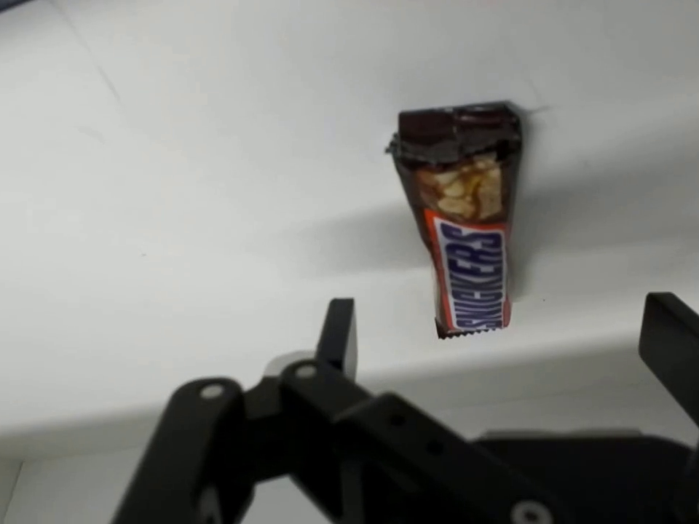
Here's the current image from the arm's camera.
quick q: the point @ x=168, y=291 farther from cam than point x=81, y=113? True or false? -> true
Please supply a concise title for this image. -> Gripper Approaching a Wrapped Snack
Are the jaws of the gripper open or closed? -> Open
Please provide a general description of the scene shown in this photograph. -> A small Snickers bar in a brown wrapper rests on a plain white surface. The dark fingers and linkages of a gripper extend into view along the lower part of the image. Soft shadows fall across the otherwise largely empty surface.
Now find how far the point @ x=168, y=291 is from point x=614, y=372. -> 9.8in
